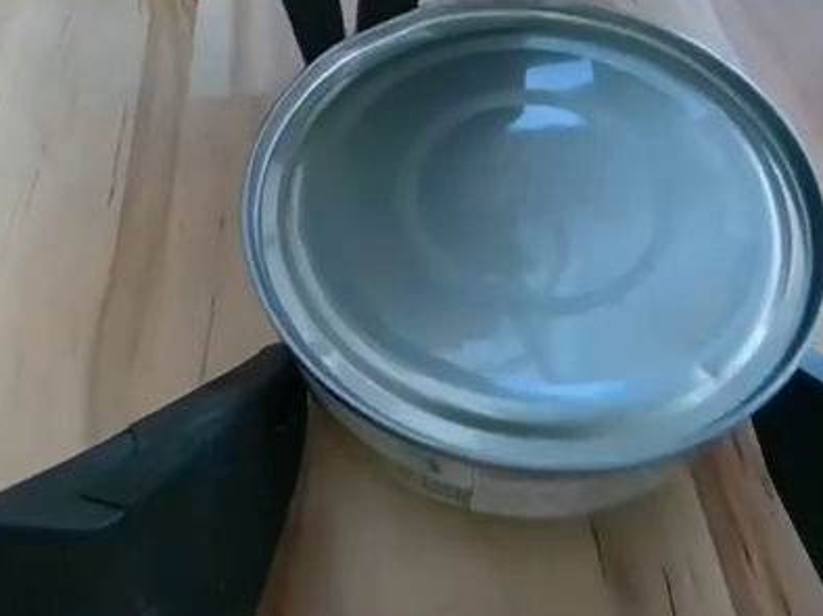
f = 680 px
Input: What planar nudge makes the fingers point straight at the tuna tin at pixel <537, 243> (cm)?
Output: 0.2 centimetres left and 2.6 centimetres up, then it's aligned.
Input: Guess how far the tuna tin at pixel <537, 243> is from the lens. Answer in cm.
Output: Estimated at 8.7 centimetres.
